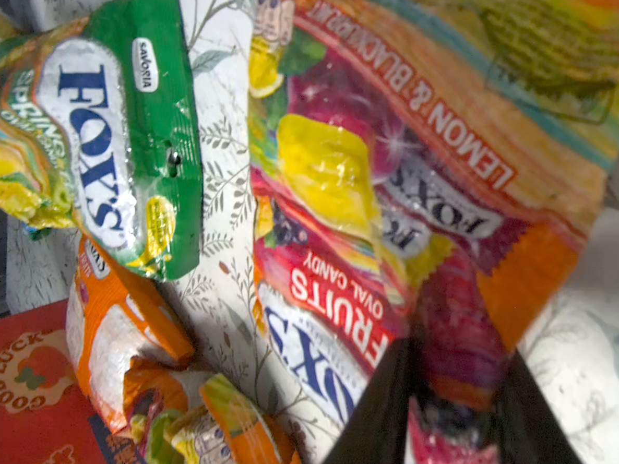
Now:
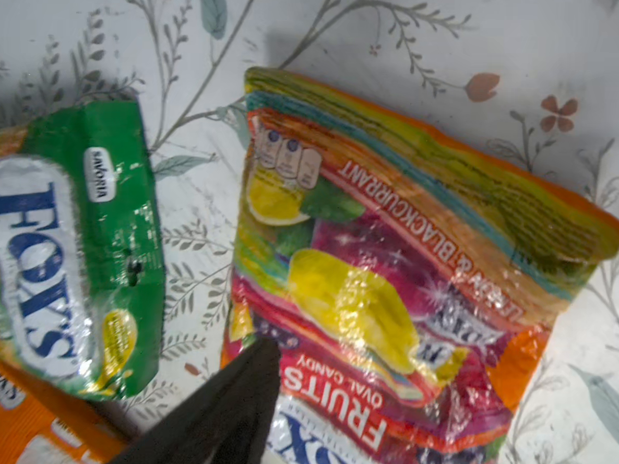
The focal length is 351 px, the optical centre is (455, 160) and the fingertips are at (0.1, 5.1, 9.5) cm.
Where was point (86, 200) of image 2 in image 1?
[133, 88]
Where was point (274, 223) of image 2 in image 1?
[263, 94]
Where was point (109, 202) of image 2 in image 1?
[153, 93]
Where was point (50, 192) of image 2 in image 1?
[101, 74]
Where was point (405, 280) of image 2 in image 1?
[362, 127]
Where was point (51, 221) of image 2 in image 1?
[102, 100]
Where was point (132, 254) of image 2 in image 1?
[173, 147]
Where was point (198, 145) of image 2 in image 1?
[223, 38]
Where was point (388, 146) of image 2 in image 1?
out of view
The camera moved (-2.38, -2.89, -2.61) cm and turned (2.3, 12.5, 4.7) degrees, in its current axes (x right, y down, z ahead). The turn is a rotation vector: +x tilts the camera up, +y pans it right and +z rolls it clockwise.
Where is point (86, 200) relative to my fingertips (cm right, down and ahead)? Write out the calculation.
In image 1: (133, 88)
Lens distortion: small
Corrected for the turn = (133, 88) rotated by (-2.3, -12.5, -4.7) degrees = (-50, 122)
Parallax in x = -50 - 86 = -136 px
Pixels from centre = -50 - 455 = -505 px
Depth = (focal length · move right - pixels from centre · move ahead) / parallax = (351 · (-2.38) - (-505) · (-2.61)) / (-136) = (-835.38 - 1318.05) / (-136) = -2153.43 / (-136) = 15.8 cm
Right of the camera = (x - centre x) · depth / focal length = (86 - 455) · 15.8 / 351 = -16.6 cm
Down from the camera = (y - centre y) · depth / focal length = (200 - 160) · 15.8 / 351 = 1.8 cm
From the fingertips = (right, down, depth) - fingertips = (-16.6, 1.8, 15.8) - (0.1, 5.1, 9.5) = (-16.7, -3.3, 6.3) cm
Would closing now pinch that exact spot? no
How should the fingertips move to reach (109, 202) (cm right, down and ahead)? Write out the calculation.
In image 1: (153, 93)
Lens distortion: small
Corrected for the turn = (153, 93) rotated by (-2.3, -12.5, -4.7) degrees = (-17, 127)
Parallax in x = -17 - 109 = -126 px
Pixels from centre = -17 - 455 = -472 px
Depth = (focal length · move right - pixels from centre · move ahead) / parallax = (351 · (-2.38) - (-472) · (-2.61)) / (-126) = (-835.38 - 1231.92) / (-126) = -2067.3 / (-126) = 16.4 cm
Right of the camera ≈ -16.2 cm
Down from the camera ≈ 1.8 cm
From the fingertips = (right, down, depth) - fingertips = (-16.2, 1.8, 16.4) - (0.1, 5.1, 9.5) = (-16.3, -3.3, 6.9) cm
Would closing now pinch that exact spot? no
